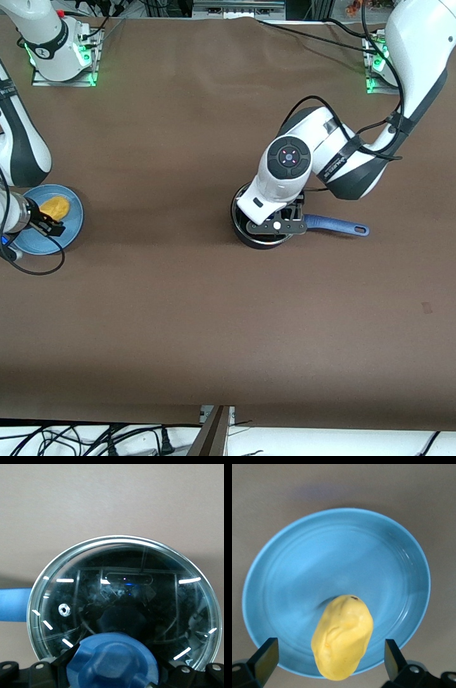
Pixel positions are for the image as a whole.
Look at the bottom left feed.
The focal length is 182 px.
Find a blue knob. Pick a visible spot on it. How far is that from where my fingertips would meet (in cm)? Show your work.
Where the fingertips would meet: at (113, 646), depth ≈ 16.4 cm
Blue knob: at (112, 658), depth ≈ 11.5 cm
Ahead = object depth - fingertip depth = 11.5 - 16.4 = -4.9 cm
Right of the fingertips ≈ 0.2 cm
Down from the fingertips ≈ -1.1 cm
Straight-line distance = √(ahead² + right² + down²) = √((-4.9)² + 0.2² + (-1.1)²) = 5.0 cm
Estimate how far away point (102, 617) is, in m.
0.170
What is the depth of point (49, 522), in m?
0.234
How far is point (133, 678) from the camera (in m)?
0.110
